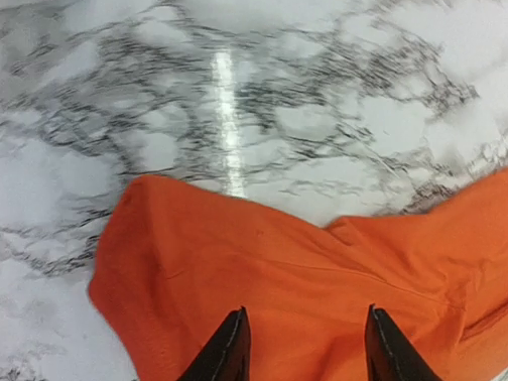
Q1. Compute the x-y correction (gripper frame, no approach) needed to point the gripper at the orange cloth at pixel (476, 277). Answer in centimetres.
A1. It's 14.2 cm to the right and 11.4 cm down in the gripper's frame.

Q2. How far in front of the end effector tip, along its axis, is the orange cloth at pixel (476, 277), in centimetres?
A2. 11.7 cm in the pointing direction.

